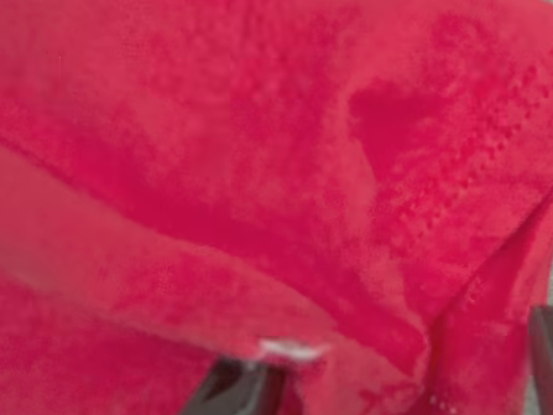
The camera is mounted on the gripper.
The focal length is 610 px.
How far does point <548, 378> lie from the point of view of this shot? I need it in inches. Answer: Approximately 3.2 in.
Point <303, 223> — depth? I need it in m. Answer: Around 0.117 m.
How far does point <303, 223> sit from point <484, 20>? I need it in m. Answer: Somewhere around 0.052 m.
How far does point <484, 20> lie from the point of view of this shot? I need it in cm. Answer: I'd estimate 11.5 cm.
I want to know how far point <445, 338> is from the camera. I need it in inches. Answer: The camera is 4.3 in from point <445, 338>.
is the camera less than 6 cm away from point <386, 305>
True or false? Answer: false
